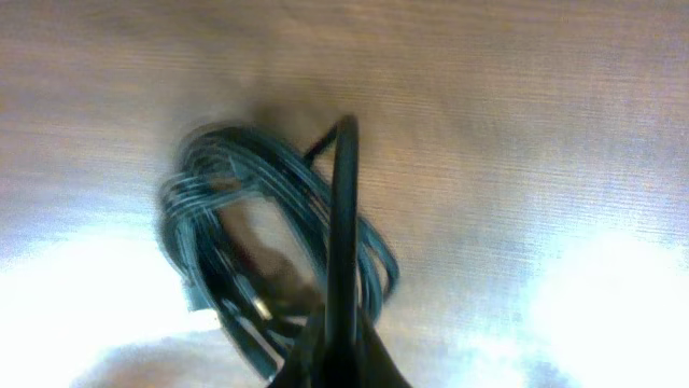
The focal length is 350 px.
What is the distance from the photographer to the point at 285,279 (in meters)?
0.214

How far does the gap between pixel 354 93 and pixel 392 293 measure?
11.7cm

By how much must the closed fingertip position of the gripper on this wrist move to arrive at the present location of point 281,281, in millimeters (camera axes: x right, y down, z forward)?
(-37, 20, 120)

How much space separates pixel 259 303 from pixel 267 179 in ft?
0.271

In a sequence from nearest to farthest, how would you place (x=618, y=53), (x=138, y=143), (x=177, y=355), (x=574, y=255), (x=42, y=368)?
(x=618, y=53)
(x=574, y=255)
(x=138, y=143)
(x=177, y=355)
(x=42, y=368)

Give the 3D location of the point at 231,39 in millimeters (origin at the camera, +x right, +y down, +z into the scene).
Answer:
(-60, -85, 192)

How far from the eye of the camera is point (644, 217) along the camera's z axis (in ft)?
0.585

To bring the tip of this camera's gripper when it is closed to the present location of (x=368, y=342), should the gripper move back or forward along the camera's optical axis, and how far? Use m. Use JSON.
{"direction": "back", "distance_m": 0.025}

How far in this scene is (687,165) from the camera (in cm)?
17.1

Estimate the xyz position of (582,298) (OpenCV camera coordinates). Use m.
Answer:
(0.133, 0.058, 0.191)

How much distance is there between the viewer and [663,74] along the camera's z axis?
0.165 metres

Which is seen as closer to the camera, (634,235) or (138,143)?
(634,235)

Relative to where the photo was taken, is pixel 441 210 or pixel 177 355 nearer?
pixel 441 210

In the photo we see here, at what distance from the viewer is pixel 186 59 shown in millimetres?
198

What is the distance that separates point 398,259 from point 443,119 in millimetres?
82

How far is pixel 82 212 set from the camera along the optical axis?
0.752 feet

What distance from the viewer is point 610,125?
0.565 ft

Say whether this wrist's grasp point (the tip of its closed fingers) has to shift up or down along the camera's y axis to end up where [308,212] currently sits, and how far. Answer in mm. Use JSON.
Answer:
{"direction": "up", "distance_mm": 24}

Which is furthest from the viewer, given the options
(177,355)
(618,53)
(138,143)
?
(177,355)

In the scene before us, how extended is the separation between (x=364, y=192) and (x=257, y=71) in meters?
0.090

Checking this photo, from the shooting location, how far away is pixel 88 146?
0.219m

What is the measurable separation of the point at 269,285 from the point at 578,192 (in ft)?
0.594

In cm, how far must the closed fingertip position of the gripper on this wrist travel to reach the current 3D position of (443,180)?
11.8

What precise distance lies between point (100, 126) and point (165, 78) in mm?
55

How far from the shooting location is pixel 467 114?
0.595 feet

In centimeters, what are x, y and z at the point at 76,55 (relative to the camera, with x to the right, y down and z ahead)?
(-15.9, -8.2, 20.8)

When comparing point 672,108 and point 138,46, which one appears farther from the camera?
point 138,46
